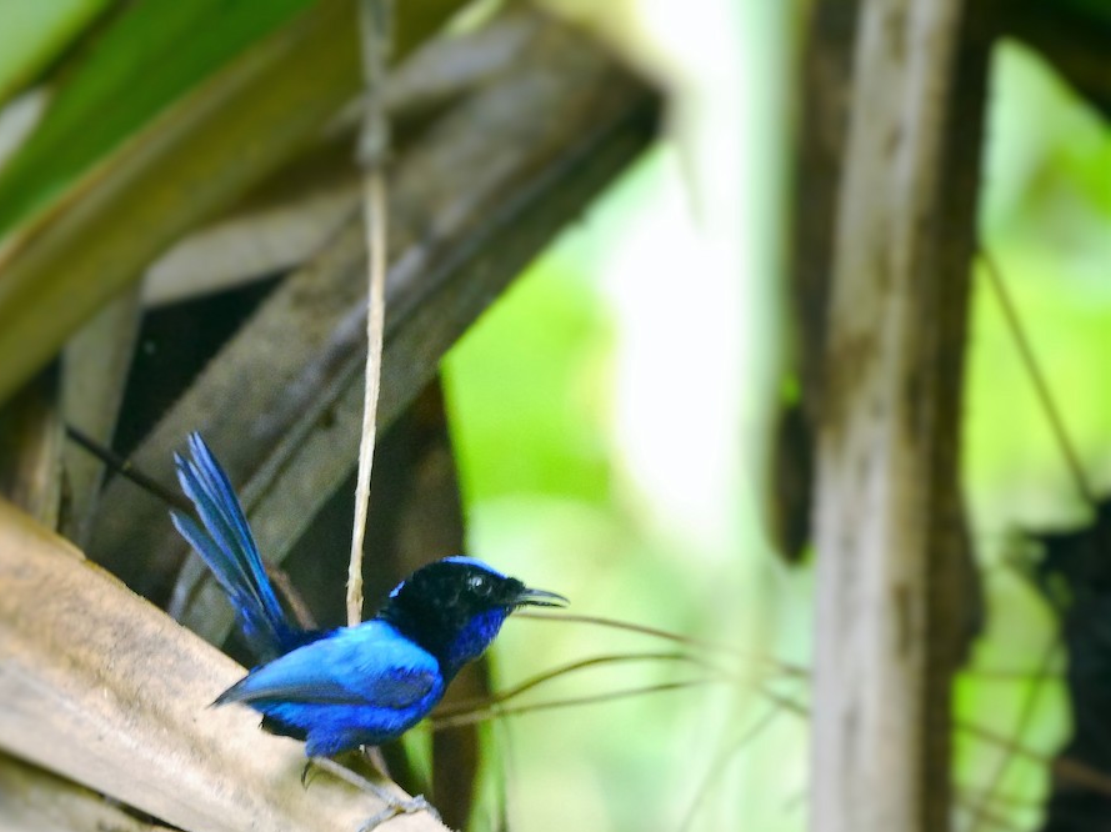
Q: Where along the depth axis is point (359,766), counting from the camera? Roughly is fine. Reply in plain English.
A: From where the picture was taken, point (359,766) is about 561mm away.
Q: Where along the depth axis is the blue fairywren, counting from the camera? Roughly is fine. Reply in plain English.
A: From where the picture was taken, the blue fairywren is about 544mm away.
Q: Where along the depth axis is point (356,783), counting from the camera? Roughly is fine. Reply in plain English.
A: From where the picture was taken, point (356,783) is about 556mm away.
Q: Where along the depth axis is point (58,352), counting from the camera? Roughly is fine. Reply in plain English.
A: From where the picture was taken, point (58,352) is about 777mm away.
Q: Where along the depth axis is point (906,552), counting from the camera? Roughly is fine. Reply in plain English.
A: From where the picture was taken, point (906,552) is about 861mm away.
